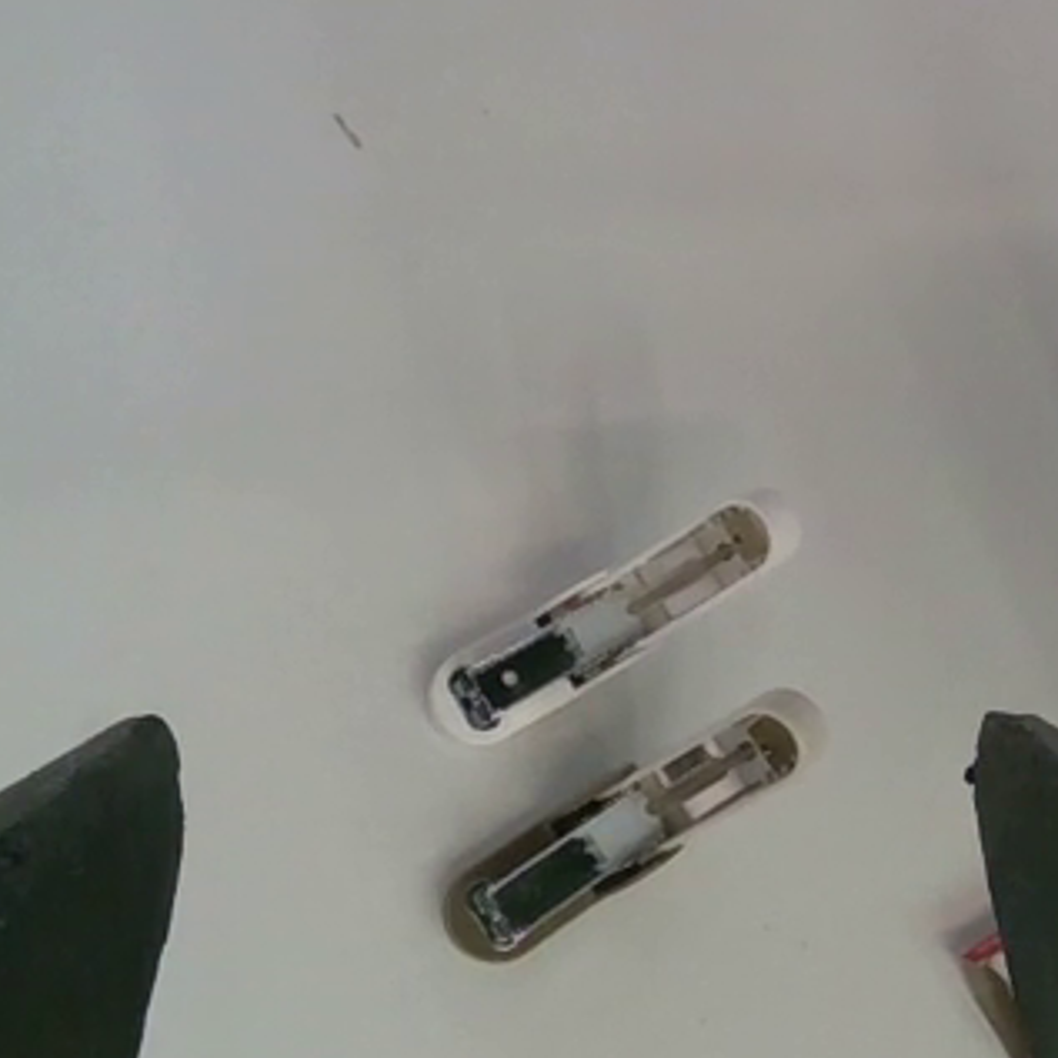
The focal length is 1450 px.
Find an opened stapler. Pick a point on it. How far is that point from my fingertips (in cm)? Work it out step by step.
Where the fingertips would meet: pixel (578, 747), depth ≈ 14.9 cm
Opened stapler: pixel (615, 629), depth ≈ 40.4 cm
Ahead = object depth − fingertip depth = 40.4 − 14.9 = 25.5 cm
Right of the fingertips ≈ 0.7 cm
Down from the fingertips ≈ -0.4 cm
Total distance = √(ahead² + right² + down²) = √(25.5² + 0.7² + (-0.4)²) = 25.5 cm
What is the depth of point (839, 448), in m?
0.467
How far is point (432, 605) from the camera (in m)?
0.410
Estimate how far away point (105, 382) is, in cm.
39.7
